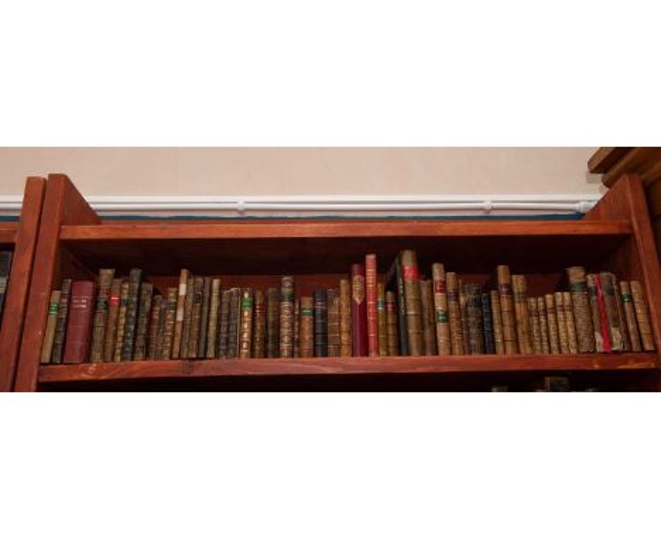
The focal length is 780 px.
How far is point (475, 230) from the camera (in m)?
1.485
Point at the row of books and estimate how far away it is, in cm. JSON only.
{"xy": [342, 318], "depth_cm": 147.5}
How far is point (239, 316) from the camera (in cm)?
147.0
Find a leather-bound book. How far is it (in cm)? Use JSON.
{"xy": [413, 302], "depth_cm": 145.4}
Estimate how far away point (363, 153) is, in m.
1.928
